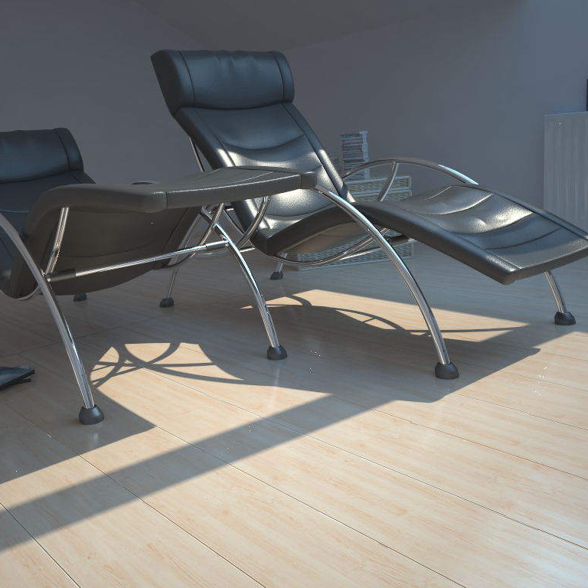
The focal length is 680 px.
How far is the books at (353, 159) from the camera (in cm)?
430.0
